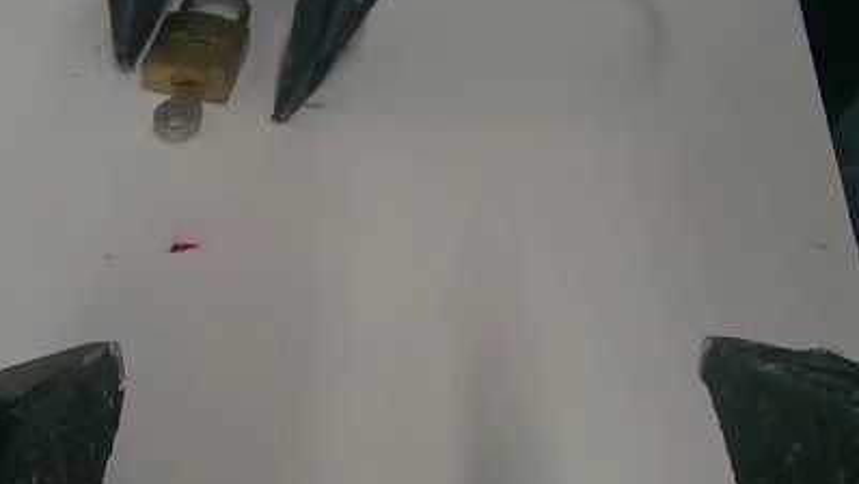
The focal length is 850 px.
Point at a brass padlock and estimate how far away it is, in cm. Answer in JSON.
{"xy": [197, 50], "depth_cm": 21.9}
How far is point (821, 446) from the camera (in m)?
0.078
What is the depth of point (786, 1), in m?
0.274
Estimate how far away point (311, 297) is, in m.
0.193
